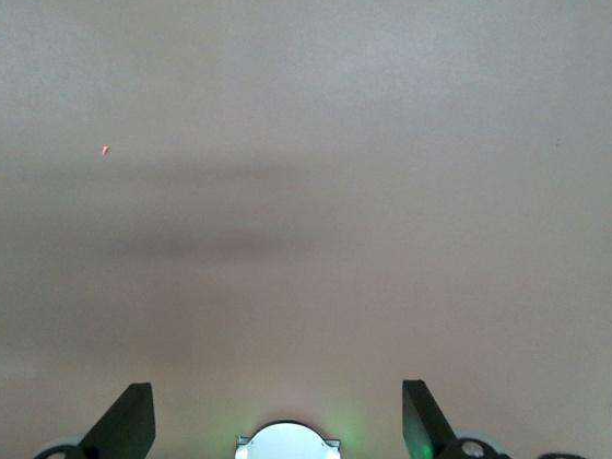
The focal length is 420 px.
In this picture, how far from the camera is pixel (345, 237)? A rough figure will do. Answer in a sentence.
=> The z-distance from the camera to pixel (345, 237) is 25 inches.
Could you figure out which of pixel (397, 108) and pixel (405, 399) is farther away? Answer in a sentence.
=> When pixel (397, 108) and pixel (405, 399) are compared by camera distance, the farther is pixel (397, 108).
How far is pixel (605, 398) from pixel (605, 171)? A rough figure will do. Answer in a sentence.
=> As the crow flies, pixel (605, 398) to pixel (605, 171) is 15 inches.
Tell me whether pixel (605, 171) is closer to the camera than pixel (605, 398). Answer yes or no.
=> Yes.
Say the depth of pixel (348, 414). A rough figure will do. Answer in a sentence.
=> From the viewpoint of this photo, pixel (348, 414) is 29 inches away.
